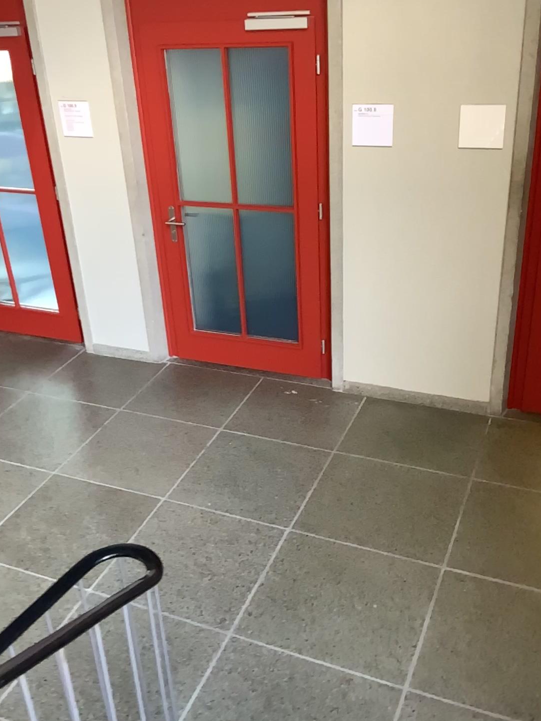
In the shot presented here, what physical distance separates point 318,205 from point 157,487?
1779 mm

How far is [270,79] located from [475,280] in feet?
5.10

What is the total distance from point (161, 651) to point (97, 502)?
5.84 ft

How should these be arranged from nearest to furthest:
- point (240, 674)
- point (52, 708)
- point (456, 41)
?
point (52, 708) < point (240, 674) < point (456, 41)

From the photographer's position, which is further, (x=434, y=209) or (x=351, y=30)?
(x=434, y=209)

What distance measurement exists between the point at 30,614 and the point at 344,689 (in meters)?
1.40

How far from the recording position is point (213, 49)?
14.1 feet

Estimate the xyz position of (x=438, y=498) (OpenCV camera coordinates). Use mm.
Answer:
(827, 680, 3965)

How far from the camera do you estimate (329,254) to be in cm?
454

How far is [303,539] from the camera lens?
375cm

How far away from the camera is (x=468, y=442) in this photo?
438 centimetres

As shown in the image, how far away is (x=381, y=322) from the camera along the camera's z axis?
4628 millimetres

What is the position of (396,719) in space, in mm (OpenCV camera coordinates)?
(452, 1285, 2875)

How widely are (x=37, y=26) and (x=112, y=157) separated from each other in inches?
33.4

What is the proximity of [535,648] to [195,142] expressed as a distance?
3221mm

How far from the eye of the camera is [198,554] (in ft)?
12.1

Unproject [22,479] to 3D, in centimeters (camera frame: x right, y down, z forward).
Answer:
(-134, 64, 424)

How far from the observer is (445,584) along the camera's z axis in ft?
11.3

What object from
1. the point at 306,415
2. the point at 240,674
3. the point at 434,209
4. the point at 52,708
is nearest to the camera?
the point at 52,708

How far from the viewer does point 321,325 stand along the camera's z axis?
4.81 metres

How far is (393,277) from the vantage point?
4.47 m

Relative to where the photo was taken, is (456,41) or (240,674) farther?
(456,41)
